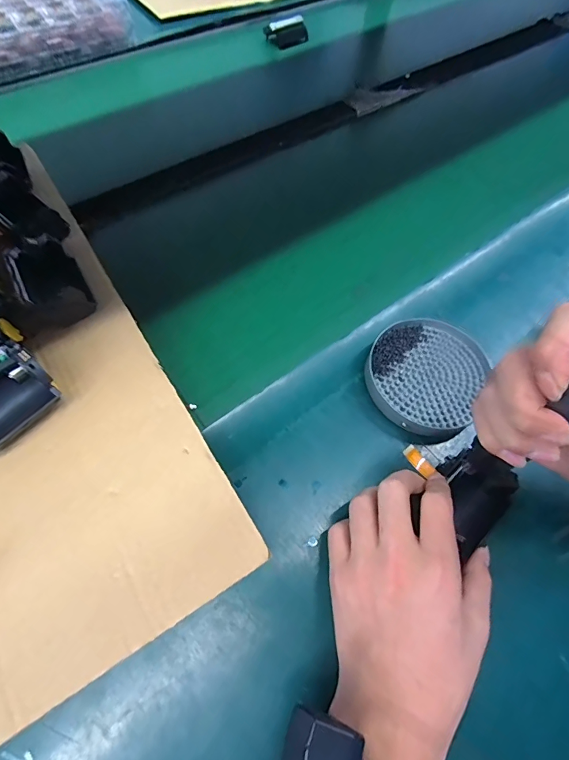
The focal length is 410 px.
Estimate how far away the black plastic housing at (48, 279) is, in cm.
33.8
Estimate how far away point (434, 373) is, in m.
0.37
